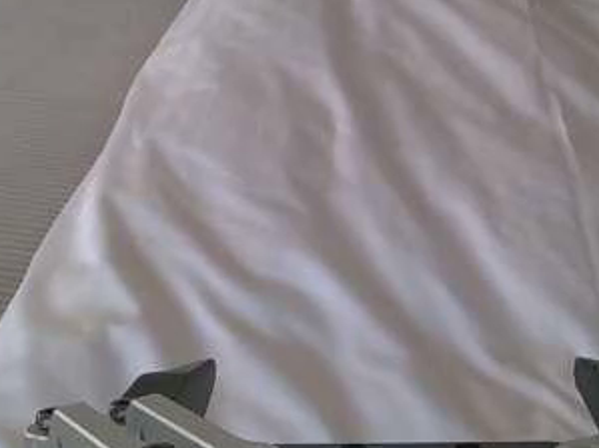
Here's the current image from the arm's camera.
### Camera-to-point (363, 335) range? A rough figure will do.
around 20 in

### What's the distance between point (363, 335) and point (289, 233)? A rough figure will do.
around 4 in

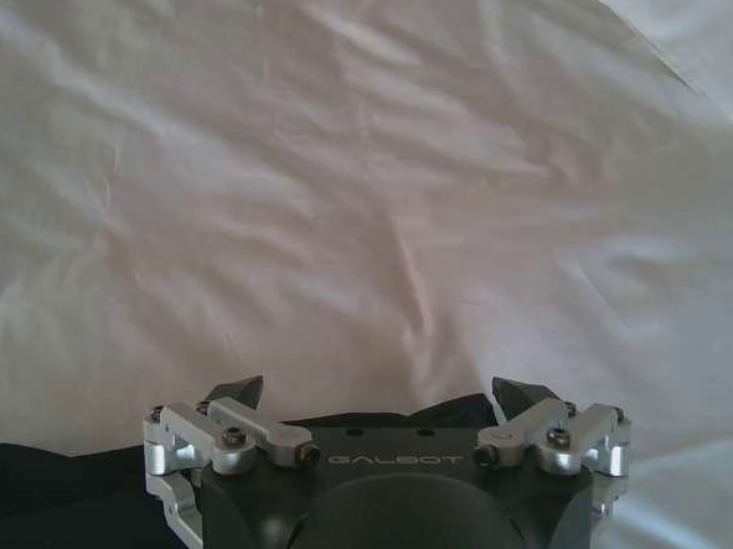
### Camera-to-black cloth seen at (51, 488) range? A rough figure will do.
around 10 in

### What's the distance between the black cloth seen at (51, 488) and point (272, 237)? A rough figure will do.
around 8 in

